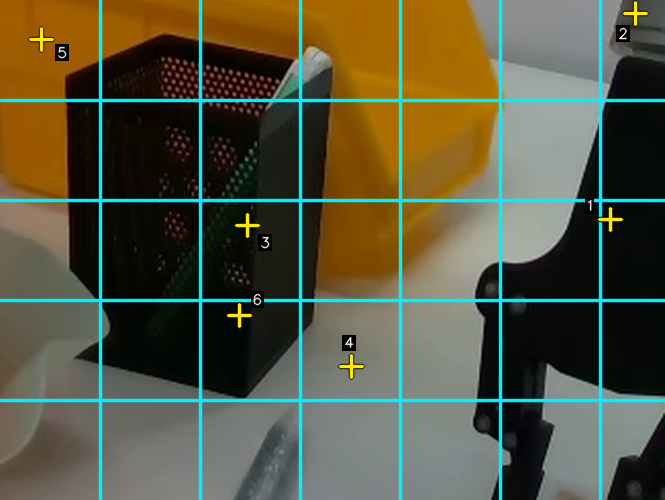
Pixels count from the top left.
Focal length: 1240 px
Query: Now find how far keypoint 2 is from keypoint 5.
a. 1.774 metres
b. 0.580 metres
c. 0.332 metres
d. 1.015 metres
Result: c
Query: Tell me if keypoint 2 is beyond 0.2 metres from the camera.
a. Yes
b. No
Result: a
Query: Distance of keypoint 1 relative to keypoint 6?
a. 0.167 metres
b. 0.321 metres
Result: a
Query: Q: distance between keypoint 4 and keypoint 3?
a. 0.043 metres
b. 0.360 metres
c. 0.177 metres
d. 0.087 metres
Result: d
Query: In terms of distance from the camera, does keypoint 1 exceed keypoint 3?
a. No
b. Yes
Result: a
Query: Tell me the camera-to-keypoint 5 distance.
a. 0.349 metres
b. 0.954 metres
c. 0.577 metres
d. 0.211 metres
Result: c
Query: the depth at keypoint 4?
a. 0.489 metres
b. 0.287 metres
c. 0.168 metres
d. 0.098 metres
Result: a
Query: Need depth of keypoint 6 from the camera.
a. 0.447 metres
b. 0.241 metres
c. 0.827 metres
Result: a
